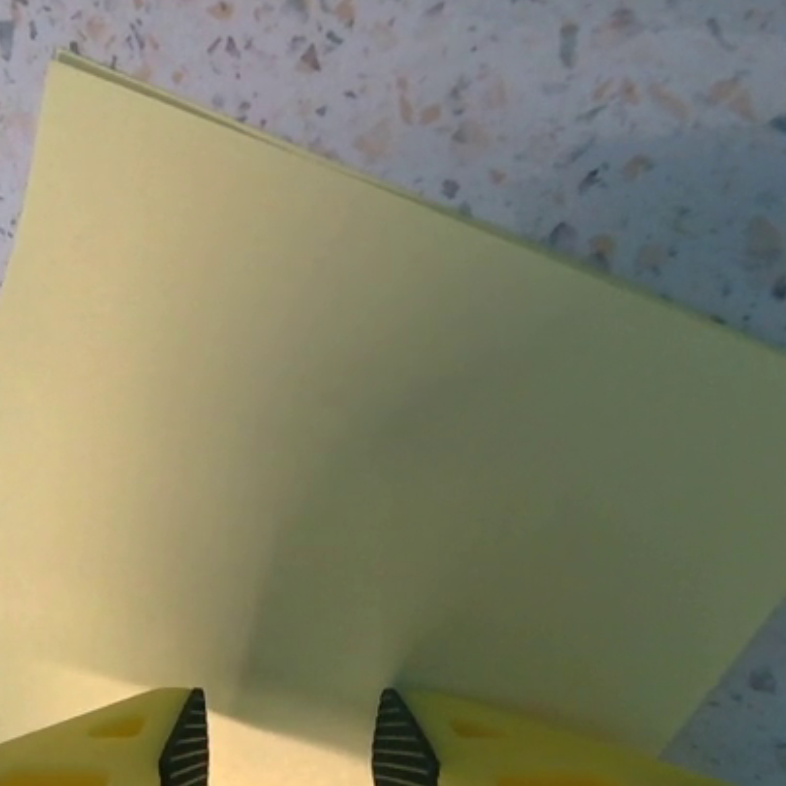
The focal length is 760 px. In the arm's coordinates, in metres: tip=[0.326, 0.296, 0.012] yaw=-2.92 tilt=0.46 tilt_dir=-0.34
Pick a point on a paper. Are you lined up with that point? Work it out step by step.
Paper: pixel (306, 442)
Spot straight below the gripper: (308, 709)
Offset right in the image ~ 0.000 m
Offset up in the image ~ 0.035 m
Image right, in the arm's axes = (cos(yaw), sin(yaw)) = (cos(-2.92), sin(-2.92)) = (-0.976, -0.220)
Image up, in the arm's axes = (-sin(yaw), cos(yaw)) = (0.220, -0.976)
Move = offset right * image right + offset up * image up = 0.000 * (-0.976, -0.220) + 0.035 * (0.220, -0.976) = (0.008, -0.034) m
Goal = tip + move = (0.326, 0.296) + (0.008, -0.034) = (0.334, 0.262) m
Length of the move = sqrt(0.008**2 + (-0.034)**2) = 0.035 m
Lined up (within 0.02 m)? 0.035 >= 0.02, so no
